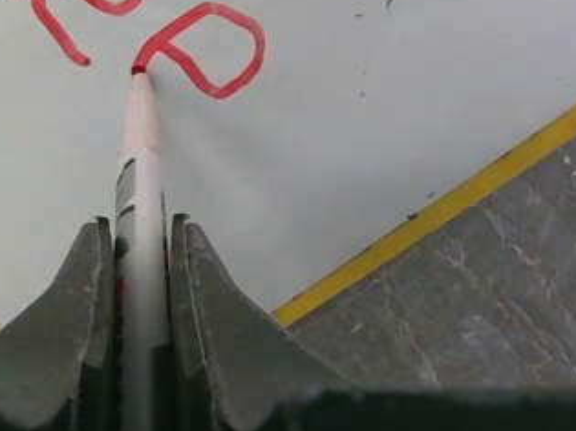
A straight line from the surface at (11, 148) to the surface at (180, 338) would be 0.123m long.
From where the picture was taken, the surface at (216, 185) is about 0.201m away.
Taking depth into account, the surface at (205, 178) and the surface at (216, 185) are 0.003m apart.
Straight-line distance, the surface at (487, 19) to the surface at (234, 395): 0.115m.
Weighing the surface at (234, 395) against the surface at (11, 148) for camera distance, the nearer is the surface at (234, 395).
